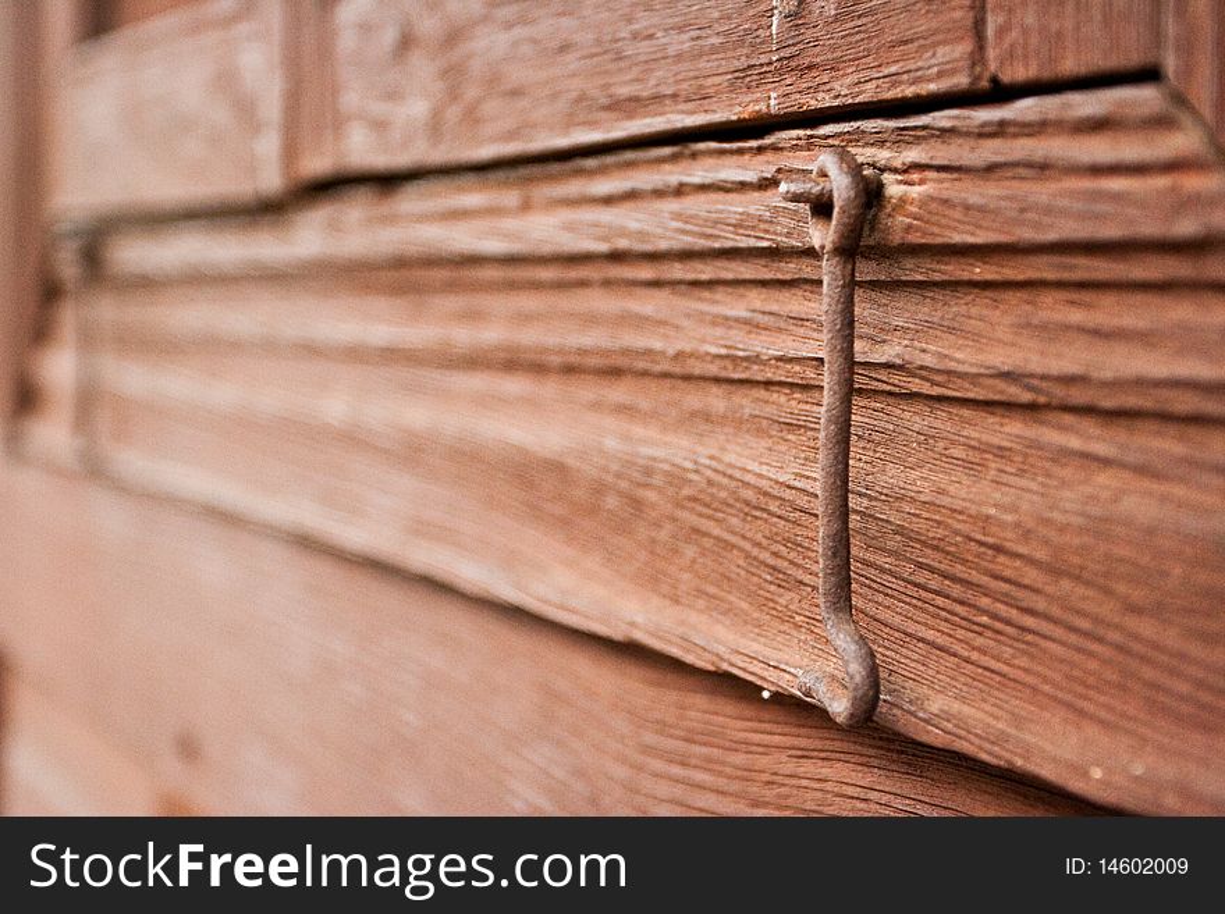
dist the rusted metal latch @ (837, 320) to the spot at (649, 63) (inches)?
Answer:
2.9 inches
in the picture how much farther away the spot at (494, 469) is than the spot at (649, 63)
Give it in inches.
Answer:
2.3 inches
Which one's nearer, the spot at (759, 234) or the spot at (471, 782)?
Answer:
the spot at (759, 234)
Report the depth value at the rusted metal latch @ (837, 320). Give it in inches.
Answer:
11.7 inches
